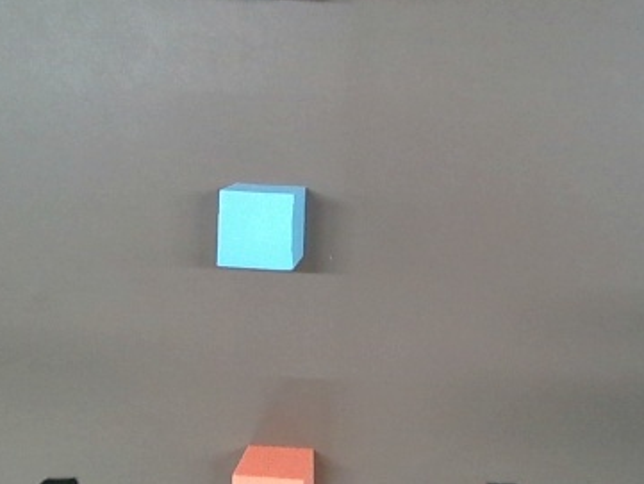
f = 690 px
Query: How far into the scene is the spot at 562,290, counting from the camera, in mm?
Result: The depth is 571 mm.
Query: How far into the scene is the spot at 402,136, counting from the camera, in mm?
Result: The depth is 567 mm.
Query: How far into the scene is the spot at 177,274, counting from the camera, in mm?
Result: The depth is 607 mm.
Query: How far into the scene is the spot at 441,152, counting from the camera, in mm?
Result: The depth is 566 mm.
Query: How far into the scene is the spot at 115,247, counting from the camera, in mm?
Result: The depth is 609 mm.
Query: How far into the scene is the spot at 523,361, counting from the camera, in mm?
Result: The depth is 585 mm.
